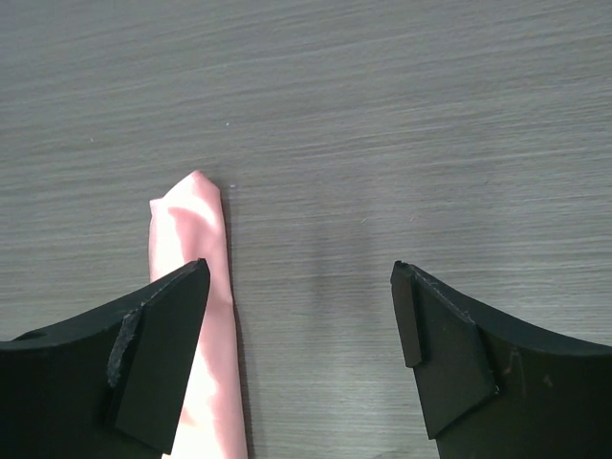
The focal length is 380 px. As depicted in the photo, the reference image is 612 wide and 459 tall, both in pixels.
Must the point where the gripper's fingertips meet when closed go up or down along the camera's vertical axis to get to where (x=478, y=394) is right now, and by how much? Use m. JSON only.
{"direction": "down", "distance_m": 0.018}

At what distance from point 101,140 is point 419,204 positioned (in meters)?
0.323

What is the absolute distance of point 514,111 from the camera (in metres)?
0.303

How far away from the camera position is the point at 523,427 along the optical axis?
0.066m

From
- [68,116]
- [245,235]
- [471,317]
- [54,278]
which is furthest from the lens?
[68,116]

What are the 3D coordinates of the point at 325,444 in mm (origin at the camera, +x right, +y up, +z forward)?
(14, -163, 281)

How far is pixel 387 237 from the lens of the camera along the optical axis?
11.96 inches

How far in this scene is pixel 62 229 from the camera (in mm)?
374

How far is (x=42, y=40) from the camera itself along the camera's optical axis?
0.431 metres

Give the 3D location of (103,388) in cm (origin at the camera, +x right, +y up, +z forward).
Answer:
(-4.2, -3.3, 7.6)

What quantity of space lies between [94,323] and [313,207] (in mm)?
248

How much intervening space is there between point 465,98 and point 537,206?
10.6 cm

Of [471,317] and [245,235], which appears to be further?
[245,235]

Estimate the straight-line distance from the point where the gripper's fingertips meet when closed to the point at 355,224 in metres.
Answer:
0.169

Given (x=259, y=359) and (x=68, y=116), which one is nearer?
(x=259, y=359)

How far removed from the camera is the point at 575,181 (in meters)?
0.283

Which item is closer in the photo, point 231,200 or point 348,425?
point 348,425

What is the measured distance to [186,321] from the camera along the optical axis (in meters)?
0.124

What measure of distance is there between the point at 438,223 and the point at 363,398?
5.79 inches

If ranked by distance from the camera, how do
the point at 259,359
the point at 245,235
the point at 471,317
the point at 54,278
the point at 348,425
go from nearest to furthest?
the point at 471,317
the point at 348,425
the point at 259,359
the point at 245,235
the point at 54,278

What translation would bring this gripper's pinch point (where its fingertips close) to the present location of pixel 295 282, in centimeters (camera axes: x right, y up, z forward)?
(-0.7, -2.6, 16.2)

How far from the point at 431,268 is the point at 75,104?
15.84 inches

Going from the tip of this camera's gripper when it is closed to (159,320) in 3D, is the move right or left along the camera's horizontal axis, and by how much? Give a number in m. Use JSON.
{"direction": "left", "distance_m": 0.038}

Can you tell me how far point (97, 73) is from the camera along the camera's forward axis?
0.405 meters

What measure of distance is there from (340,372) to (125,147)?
29.9 cm

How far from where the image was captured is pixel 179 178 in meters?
0.357

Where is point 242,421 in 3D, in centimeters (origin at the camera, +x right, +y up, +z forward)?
(-5.1, -15.1, 29.3)
